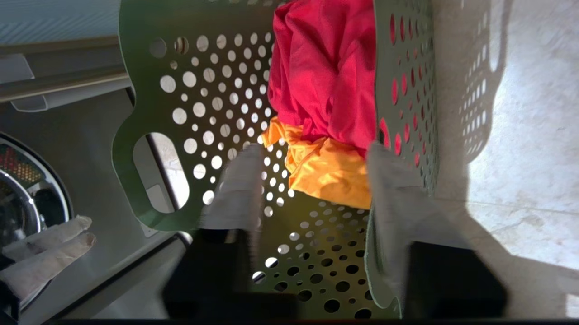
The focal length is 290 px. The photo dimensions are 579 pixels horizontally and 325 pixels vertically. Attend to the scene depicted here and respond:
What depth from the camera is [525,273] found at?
47.0 centimetres

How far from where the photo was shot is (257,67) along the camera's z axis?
454mm

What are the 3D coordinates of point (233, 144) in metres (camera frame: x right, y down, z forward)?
(-0.085, -0.028, 0.432)

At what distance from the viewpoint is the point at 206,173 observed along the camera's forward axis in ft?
1.308

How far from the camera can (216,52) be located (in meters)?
0.394

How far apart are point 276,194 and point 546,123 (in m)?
0.391

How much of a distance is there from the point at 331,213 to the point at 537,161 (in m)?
0.302

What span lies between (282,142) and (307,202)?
4.38 inches

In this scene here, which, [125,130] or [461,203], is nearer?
[125,130]

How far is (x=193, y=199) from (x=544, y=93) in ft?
1.555

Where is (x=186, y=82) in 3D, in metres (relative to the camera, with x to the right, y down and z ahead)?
(-0.134, -0.104, 0.371)

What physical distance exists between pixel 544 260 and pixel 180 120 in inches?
22.77

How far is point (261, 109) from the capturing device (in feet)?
1.548

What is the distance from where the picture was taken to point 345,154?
1.320 feet

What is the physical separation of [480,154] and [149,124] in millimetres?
467

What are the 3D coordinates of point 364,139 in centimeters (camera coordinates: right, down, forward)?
(9.2, -3.0, 36.0)

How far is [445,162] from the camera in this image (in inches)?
18.64

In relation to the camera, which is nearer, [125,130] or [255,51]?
[125,130]

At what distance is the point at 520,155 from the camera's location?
407 millimetres

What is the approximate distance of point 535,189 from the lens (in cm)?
41.3
